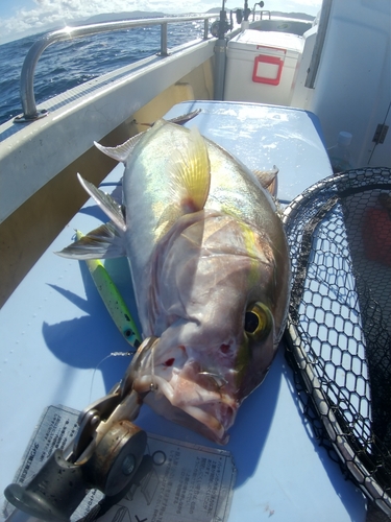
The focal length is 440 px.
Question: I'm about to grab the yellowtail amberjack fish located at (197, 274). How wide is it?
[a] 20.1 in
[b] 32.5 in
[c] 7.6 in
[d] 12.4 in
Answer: c

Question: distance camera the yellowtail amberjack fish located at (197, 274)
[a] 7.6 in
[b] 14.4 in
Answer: b

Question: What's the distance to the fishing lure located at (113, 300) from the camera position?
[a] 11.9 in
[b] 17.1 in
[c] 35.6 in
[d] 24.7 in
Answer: b

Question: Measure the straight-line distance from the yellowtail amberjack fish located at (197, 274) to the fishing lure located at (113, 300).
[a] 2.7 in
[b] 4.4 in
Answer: b

